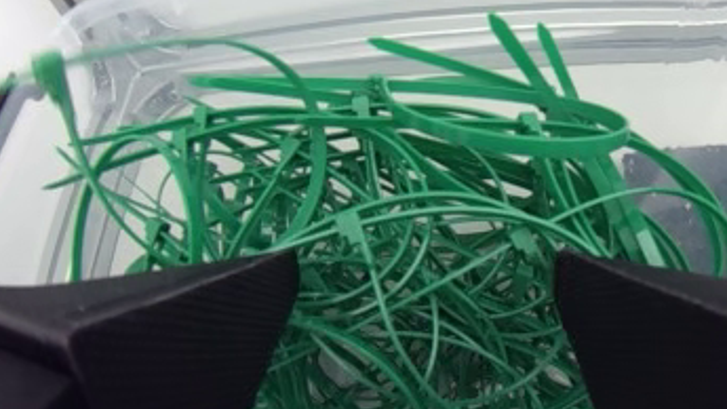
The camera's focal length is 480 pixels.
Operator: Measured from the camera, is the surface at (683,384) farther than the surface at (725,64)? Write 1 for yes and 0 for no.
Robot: 0
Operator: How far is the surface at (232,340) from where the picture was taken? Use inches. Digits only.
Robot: 3.4
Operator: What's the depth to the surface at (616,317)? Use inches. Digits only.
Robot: 3.0
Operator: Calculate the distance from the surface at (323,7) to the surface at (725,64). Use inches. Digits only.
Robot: 12.1
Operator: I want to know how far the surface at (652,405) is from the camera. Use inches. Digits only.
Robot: 2.5
